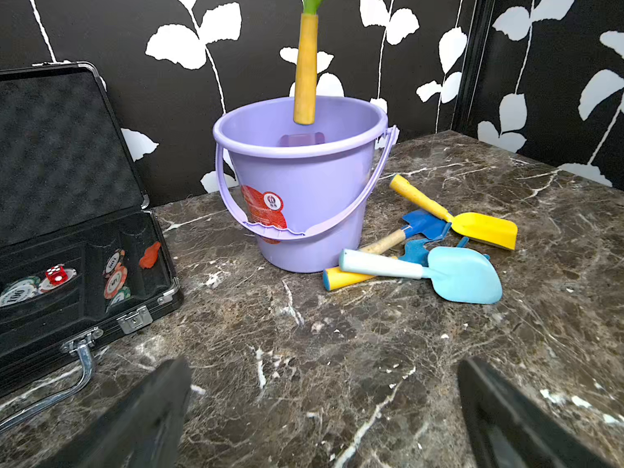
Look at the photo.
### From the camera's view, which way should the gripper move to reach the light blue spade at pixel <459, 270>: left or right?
right

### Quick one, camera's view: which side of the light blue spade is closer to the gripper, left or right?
left

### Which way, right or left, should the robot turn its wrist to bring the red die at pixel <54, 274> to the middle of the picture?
left

